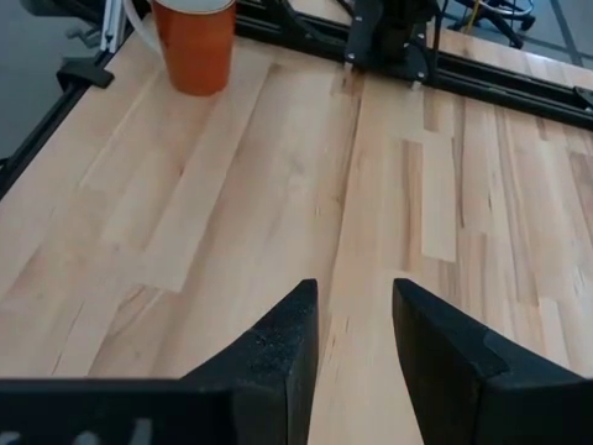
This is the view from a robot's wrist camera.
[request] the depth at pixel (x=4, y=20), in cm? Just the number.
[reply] 180.8
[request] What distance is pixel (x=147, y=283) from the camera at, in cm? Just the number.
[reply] 38.0
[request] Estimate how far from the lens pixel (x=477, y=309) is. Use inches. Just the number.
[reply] 16.2
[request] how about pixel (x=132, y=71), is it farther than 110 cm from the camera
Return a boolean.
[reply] False
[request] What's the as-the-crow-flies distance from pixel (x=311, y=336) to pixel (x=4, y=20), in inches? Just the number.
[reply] 91.0
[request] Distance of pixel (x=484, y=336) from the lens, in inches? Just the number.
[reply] 2.8
